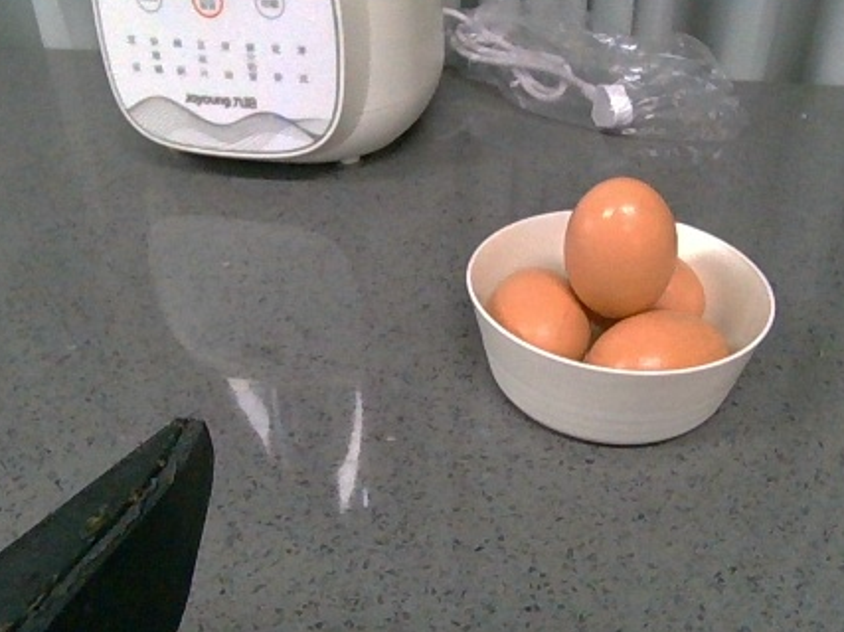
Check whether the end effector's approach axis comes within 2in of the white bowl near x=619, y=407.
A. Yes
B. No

B

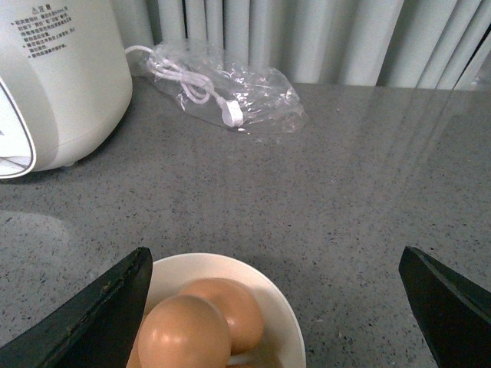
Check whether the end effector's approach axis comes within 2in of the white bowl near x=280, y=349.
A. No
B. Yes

A

